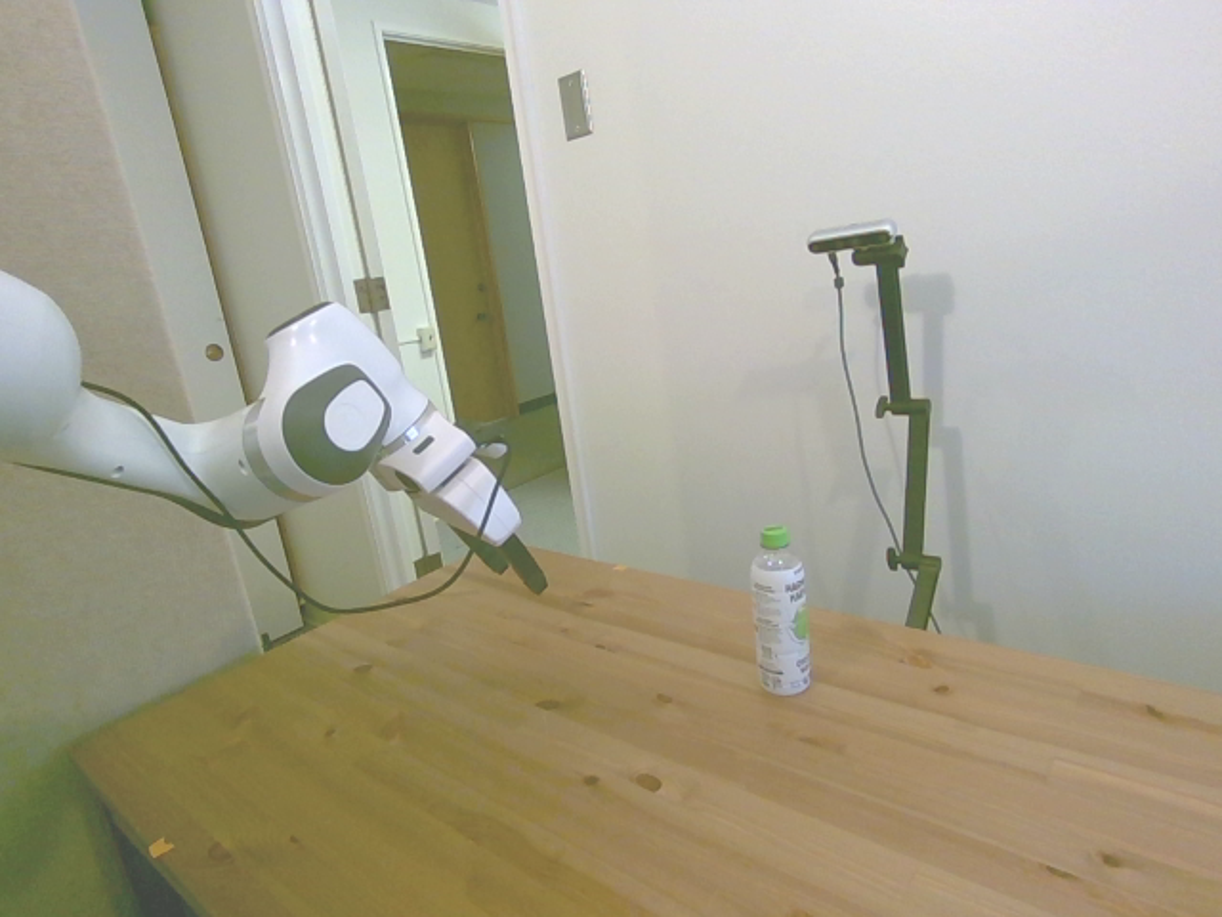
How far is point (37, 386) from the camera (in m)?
0.433
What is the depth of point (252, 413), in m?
0.603
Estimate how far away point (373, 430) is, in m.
0.626
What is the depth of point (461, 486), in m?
0.671
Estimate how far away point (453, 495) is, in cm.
66.7
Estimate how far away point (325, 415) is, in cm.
59.1
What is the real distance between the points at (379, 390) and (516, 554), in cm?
21.3
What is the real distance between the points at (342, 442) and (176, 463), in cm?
14.0
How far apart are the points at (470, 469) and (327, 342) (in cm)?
16.1
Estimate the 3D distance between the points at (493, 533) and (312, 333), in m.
0.231
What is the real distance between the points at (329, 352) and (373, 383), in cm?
4.3
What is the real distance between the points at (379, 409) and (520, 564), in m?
0.216
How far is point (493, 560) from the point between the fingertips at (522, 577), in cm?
4.5
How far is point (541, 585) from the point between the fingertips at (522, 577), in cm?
4.8
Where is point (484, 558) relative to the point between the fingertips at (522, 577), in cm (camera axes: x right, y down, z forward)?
-4.4, -1.9, 1.6
